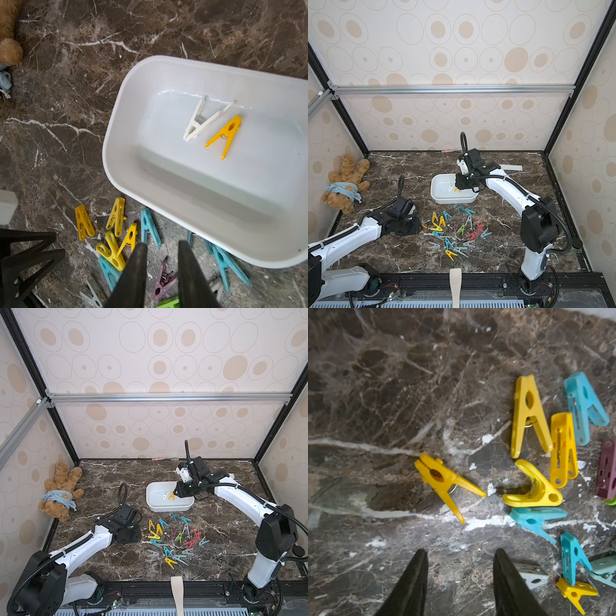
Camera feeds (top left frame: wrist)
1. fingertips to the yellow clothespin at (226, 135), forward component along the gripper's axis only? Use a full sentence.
The along-axis distance from the fingertips to the yellow clothespin at (226, 135) works out to 14.6 cm.
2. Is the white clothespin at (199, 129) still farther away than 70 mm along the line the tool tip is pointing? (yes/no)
yes
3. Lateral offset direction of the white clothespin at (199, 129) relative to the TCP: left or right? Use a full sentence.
The side of the gripper that the white clothespin at (199, 129) is on is the right.
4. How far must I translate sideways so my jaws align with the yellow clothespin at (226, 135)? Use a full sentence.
With respect to the gripper tips, the lateral displacement of the yellow clothespin at (226, 135) is 8.2 cm to the right.
